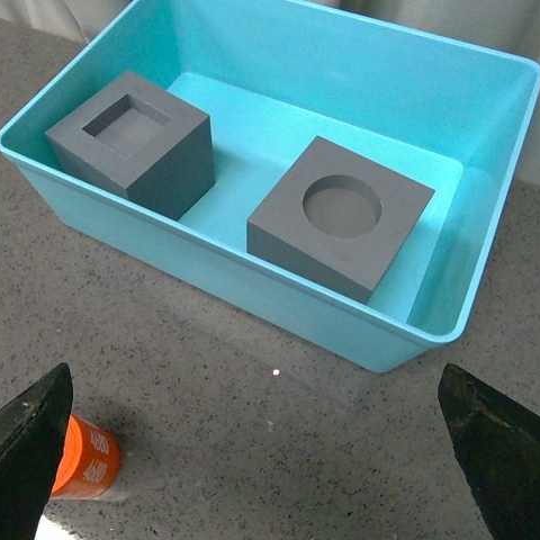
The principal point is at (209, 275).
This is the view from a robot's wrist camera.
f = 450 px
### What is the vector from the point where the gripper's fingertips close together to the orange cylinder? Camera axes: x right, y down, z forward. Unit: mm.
(-74, 83, 142)

